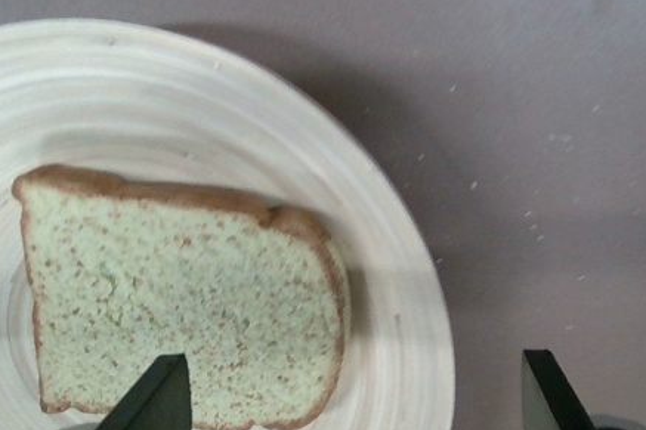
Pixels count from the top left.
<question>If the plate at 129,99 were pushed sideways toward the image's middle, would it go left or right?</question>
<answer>right</answer>
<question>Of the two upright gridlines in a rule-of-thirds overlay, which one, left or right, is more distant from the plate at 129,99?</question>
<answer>right</answer>
